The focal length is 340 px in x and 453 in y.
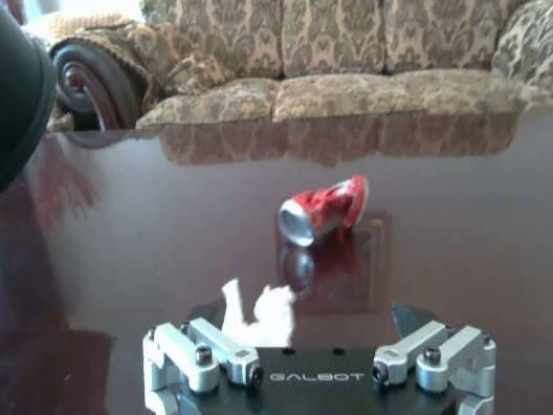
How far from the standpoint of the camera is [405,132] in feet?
2.66

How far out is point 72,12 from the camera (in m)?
1.81

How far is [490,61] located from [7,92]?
6.331ft

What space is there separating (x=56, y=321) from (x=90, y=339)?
55 millimetres

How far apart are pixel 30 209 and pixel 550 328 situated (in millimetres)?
760

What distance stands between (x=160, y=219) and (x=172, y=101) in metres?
0.91

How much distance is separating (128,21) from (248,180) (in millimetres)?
1558

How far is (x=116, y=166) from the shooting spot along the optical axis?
29.98 inches

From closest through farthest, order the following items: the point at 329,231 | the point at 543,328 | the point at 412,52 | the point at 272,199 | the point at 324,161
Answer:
the point at 543,328 < the point at 329,231 < the point at 272,199 < the point at 324,161 < the point at 412,52

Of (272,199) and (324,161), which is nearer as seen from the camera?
(272,199)

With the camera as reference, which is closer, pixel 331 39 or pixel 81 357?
pixel 81 357

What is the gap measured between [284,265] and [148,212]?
27.3 cm

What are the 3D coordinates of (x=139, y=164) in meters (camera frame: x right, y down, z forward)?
(-0.301, -0.072, 0.761)

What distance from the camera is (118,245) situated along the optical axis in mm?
500

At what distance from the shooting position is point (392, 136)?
790 millimetres

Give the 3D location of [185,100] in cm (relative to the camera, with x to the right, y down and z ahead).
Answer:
(-36.1, -32.3, 136.9)

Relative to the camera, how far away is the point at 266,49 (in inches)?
69.39

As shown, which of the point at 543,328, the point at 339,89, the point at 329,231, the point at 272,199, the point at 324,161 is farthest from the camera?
the point at 339,89

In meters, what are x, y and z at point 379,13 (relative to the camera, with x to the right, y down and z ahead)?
(0.526, -0.742, 1.696)

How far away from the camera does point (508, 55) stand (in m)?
1.54

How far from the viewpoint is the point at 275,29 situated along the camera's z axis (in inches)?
69.07

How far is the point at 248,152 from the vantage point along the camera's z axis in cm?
77.2
